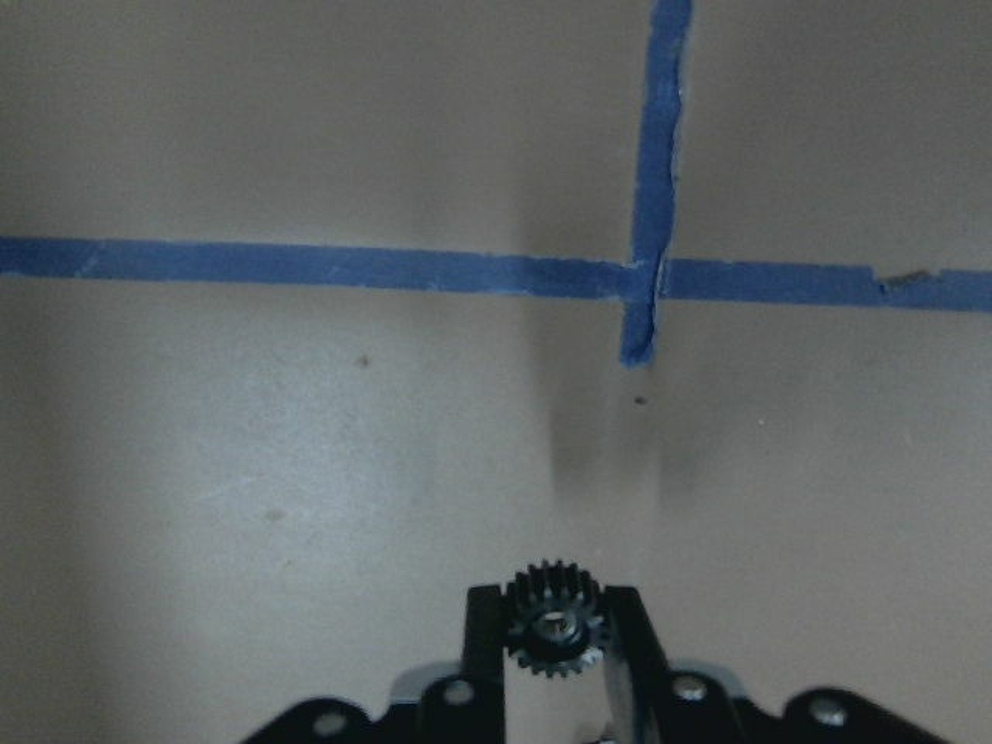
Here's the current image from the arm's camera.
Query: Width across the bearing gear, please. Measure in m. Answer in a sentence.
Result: The bearing gear has a width of 0.019 m.
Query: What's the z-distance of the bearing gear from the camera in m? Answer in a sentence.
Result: The distance from the camera to the bearing gear is 0.146 m.
